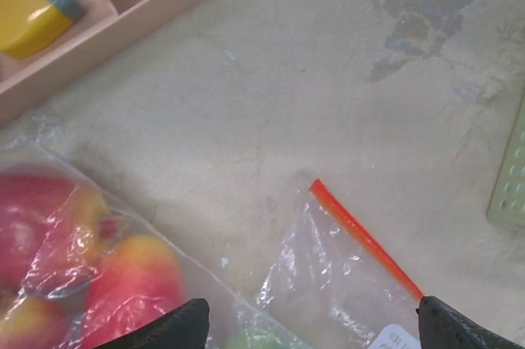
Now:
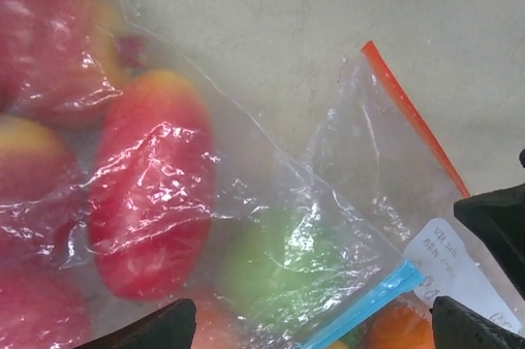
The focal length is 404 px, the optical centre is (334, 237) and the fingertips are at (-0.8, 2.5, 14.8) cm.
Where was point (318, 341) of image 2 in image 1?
out of view
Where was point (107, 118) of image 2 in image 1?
[89, 296]
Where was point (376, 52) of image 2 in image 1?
[323, 187]
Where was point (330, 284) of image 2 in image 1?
out of view
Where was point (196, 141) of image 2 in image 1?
[162, 306]
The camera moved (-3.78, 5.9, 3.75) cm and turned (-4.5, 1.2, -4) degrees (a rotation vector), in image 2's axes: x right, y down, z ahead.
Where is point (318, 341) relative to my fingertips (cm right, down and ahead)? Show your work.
In image 1: out of view, so can't triangulate
Depth ≈ 22.7 cm
Right of the camera = (x - centre x) · depth / focal length = (318 - 334) · 22.7 / 404 = -0.9 cm
Down from the camera = (y - centre y) · depth / focal length = (341 - 237) · 22.7 / 404 = 5.8 cm
From the fingertips = (right, down, depth) - fingertips = (-0.9, 5.8, 22.7) - (-0.8, 2.5, 14.8) = (-0.1, 3.3, 7.9) cm
Is that point where the fingertips would close? no
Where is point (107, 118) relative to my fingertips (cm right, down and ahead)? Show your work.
In image 1: (89, 296)
Lens distortion: small
Without the rotation = (89, 296) rotated by (4.5, -1.2, 4) degrees = (77, 247)
Shift in y = 247 - 118 = 129 px
Pixels from centre = 247 - 237 = 10 px
Depth = (focal length · move down - pixels from centre · move ahead) / shift = (404 · 5.9 - 10 · 3.75) / 129 = (2383.6 - 37.5) / 129 = 2346.1 / 129 = 18.2 cm
Right of the camera = (x - centre x) · depth / focal length = (107 - 334) · 18.2 / 404 = -10.2 cm
Down from the camera = (y - centre y) · depth / focal length = (118 - 237) · 18.2 / 404 = -5.4 cm
From the fingertips = (right, down, depth) - fingertips = (-10.2, -5.4, 18.2) - (-0.8, 2.5, 14.8) = (-9.4, -7.9, 3.4) cm
Is that point where the fingertips would close? no
